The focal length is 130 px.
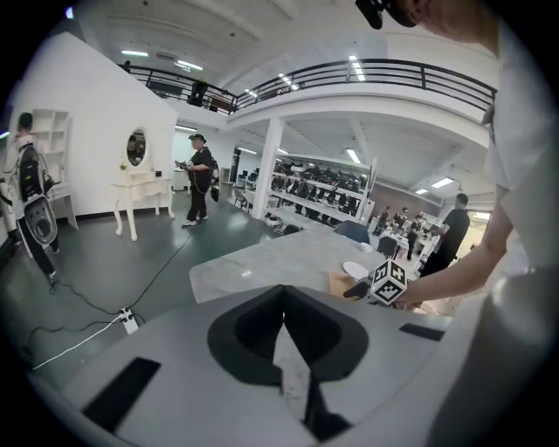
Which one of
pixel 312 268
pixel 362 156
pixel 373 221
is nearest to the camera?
pixel 312 268

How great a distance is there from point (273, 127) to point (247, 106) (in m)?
2.091

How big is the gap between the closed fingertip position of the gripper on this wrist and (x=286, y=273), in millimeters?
448

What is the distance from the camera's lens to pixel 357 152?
3.451 m

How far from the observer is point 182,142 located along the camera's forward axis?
3451mm

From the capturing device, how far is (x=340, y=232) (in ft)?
4.695

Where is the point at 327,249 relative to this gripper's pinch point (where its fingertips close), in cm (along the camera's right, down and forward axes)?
(30.2, 11.9, 72.8)

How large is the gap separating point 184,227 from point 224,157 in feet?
12.657

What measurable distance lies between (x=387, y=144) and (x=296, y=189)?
2445 mm

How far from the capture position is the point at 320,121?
2.518 m

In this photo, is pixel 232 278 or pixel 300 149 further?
pixel 300 149

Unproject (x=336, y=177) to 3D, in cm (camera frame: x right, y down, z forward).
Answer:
(93.0, -76.9, 205.2)

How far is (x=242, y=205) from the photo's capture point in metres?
3.982

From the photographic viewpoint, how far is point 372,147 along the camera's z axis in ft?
9.019

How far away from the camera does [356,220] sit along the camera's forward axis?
5.875 ft

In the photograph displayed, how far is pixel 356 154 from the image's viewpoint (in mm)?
3045

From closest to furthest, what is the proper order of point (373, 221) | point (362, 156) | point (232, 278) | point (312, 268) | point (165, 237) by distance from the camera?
1. point (232, 278)
2. point (312, 268)
3. point (165, 237)
4. point (362, 156)
5. point (373, 221)

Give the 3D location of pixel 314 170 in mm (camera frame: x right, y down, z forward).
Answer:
(591, -954, 2248)

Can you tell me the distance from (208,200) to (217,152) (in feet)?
7.058

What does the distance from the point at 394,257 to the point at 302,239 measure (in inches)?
138.19

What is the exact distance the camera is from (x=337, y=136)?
298.6cm

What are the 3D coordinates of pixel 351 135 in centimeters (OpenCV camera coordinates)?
(173.3, -216.8, 267.3)

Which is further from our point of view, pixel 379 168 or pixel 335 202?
pixel 379 168

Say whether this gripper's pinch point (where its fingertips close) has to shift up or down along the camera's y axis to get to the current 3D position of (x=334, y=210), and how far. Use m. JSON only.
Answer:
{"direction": "up", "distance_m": 0.285}

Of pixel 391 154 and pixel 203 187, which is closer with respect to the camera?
pixel 203 187

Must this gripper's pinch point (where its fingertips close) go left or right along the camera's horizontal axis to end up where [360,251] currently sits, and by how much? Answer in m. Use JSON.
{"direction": "right", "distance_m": 0.597}

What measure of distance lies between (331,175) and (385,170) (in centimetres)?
350.6
